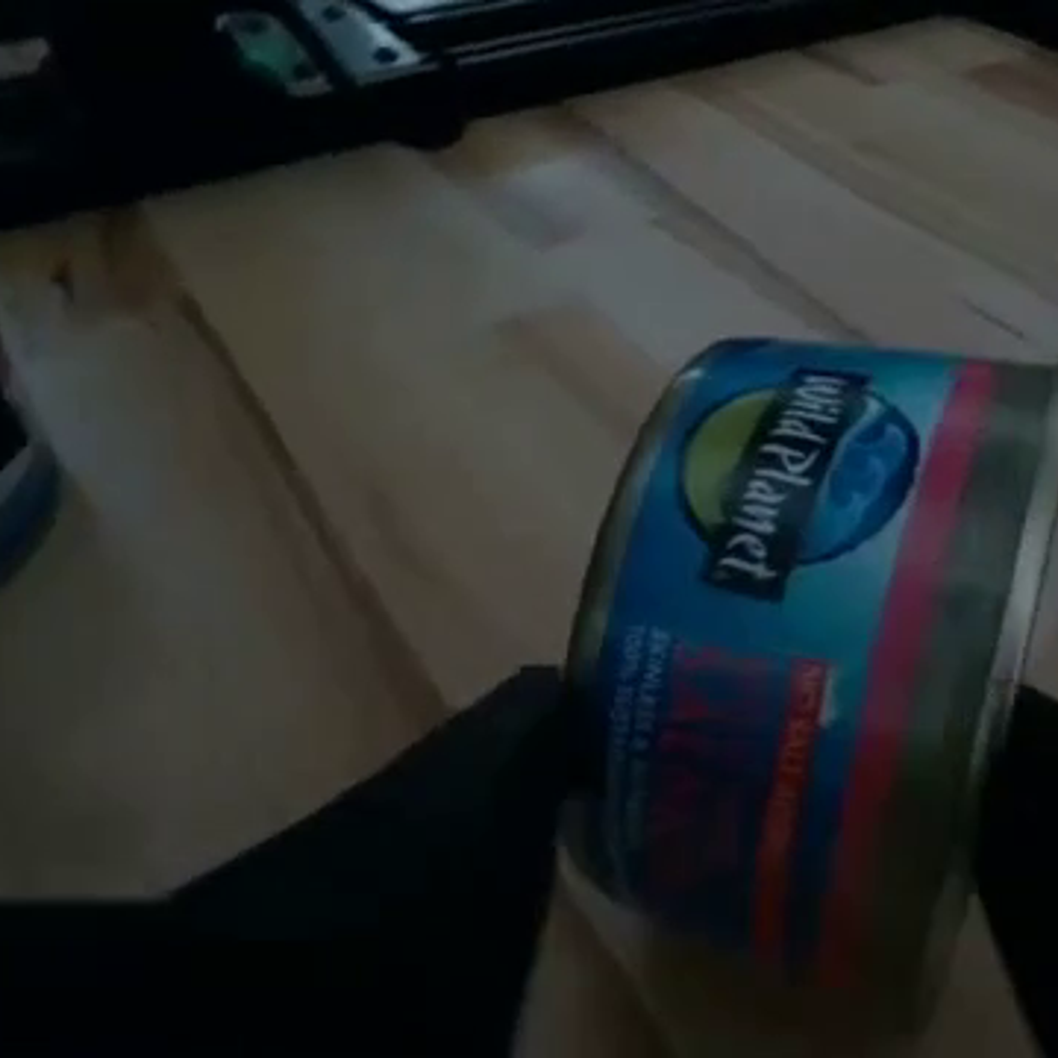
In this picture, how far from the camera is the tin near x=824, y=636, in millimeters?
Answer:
89 millimeters.
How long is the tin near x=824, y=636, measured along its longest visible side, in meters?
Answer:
0.067 meters.
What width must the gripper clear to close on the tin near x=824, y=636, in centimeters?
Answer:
4.3 centimeters.
